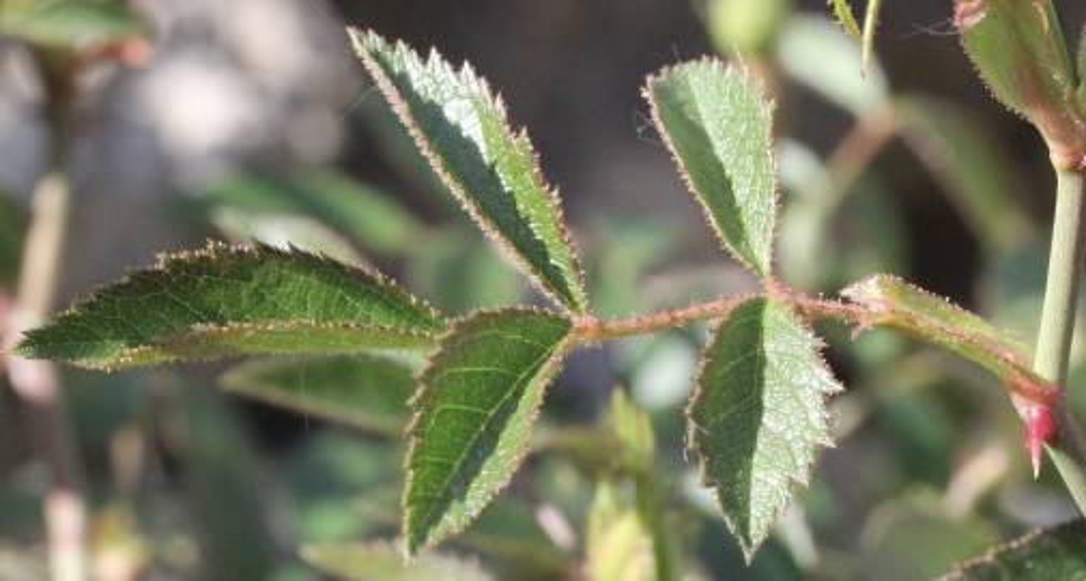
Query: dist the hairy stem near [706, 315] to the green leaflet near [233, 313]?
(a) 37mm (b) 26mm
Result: b
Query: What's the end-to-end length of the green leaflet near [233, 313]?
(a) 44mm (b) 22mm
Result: b
